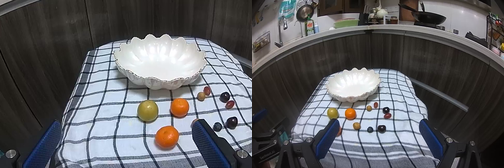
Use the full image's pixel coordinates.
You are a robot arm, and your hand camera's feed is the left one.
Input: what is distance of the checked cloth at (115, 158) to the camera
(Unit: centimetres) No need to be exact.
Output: 28 cm.
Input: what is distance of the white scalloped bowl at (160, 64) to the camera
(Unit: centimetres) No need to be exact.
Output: 53 cm.
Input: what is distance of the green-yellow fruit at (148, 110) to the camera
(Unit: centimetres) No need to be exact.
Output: 33 cm.
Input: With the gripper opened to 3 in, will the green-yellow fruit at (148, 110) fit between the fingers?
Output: Yes.
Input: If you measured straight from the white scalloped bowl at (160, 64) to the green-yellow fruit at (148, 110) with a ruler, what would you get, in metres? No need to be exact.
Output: 0.24 m.
